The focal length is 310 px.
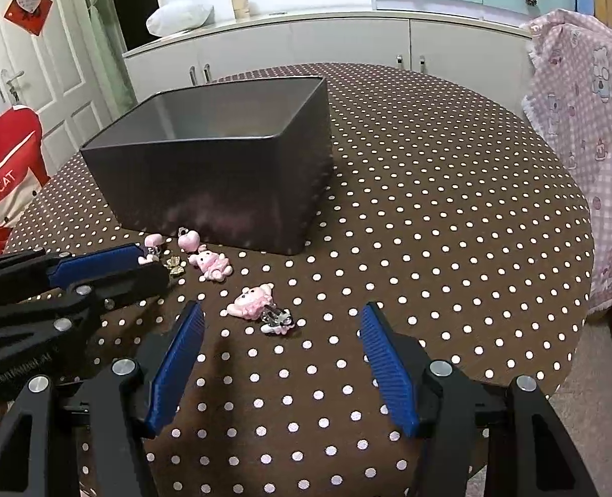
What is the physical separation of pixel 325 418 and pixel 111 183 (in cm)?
17.4

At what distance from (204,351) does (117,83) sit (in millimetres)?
2496

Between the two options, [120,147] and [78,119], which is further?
[78,119]

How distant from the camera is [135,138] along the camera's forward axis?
0.15 metres

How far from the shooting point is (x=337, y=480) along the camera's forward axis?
0.09 meters

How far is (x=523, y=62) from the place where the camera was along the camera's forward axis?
64.5 centimetres

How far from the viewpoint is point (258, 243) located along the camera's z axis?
0.536ft

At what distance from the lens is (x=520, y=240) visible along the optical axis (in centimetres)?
15.1

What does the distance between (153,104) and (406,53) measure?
85.5 cm

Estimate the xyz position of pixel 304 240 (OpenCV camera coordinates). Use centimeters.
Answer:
(-0.1, -0.4, 16.6)

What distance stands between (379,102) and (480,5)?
2.753ft

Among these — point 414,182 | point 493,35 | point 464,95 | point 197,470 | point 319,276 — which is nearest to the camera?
point 197,470

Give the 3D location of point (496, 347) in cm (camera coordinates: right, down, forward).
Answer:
(8.4, 4.4, 11.3)

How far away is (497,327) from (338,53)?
95.1 centimetres

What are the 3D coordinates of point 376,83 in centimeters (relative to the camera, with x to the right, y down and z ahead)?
(9.3, -20.7, 34.9)

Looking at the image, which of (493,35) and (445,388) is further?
(493,35)

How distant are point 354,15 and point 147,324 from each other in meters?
0.96

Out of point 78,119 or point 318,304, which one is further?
point 78,119

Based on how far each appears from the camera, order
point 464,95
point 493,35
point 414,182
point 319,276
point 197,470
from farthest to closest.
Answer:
point 493,35 → point 464,95 → point 414,182 → point 319,276 → point 197,470

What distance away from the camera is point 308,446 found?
97 mm

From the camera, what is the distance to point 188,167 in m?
0.14

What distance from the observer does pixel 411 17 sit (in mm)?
680

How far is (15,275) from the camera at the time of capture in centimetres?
10.9
